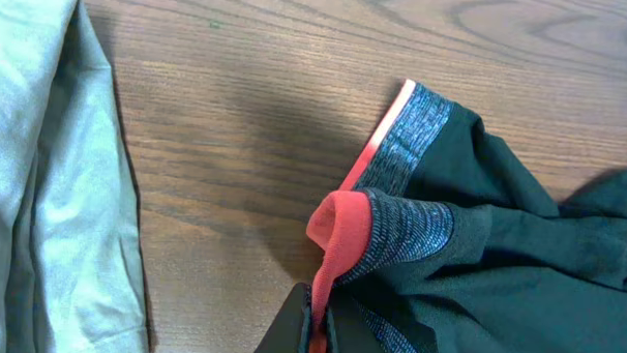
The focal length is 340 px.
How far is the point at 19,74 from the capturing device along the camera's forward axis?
0.183m

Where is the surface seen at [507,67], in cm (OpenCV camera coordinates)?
(20.7, -11.6, 35.9)

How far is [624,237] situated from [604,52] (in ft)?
0.798

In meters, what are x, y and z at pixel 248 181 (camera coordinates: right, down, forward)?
(-0.049, 0.004, 0.255)

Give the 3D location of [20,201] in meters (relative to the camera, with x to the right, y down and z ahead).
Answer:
(-0.165, 0.014, 0.186)

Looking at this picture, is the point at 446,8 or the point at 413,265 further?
the point at 446,8

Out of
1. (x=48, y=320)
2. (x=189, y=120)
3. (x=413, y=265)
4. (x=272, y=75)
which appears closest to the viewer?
(x=48, y=320)

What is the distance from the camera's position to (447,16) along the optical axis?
0.369m

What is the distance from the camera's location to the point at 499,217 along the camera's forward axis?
0.891 feet

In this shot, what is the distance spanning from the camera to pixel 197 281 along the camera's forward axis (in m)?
0.223

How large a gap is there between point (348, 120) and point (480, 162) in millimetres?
125

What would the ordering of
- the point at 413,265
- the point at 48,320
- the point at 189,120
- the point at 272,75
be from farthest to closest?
the point at 272,75
the point at 189,120
the point at 413,265
the point at 48,320

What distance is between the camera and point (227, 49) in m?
0.295

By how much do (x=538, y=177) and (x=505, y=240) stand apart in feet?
0.287

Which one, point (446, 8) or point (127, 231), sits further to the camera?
point (446, 8)

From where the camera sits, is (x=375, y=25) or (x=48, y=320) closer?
(x=48, y=320)

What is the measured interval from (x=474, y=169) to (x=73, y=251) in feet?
1.004

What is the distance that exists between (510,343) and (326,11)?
0.332 metres

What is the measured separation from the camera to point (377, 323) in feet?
0.762

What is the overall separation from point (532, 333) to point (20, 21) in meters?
0.406

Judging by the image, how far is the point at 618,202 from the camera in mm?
309

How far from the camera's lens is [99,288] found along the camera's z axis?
0.647 feet

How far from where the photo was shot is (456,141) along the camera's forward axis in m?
0.296
